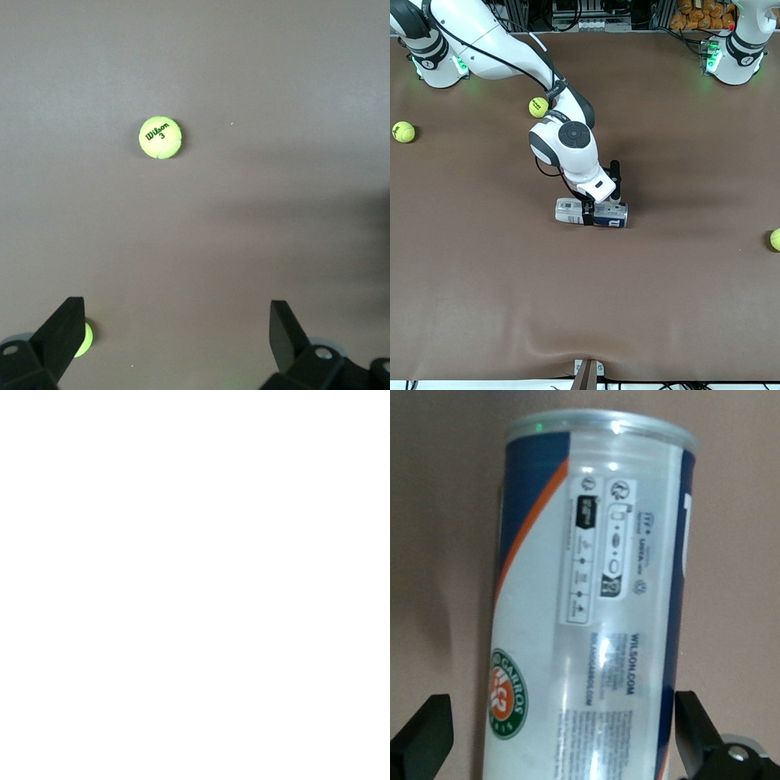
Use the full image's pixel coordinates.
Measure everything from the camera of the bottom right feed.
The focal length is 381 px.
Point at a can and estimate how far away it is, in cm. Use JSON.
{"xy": [591, 619], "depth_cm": 12.0}
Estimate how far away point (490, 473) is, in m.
0.18
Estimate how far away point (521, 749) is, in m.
0.12
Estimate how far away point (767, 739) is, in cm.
21.3
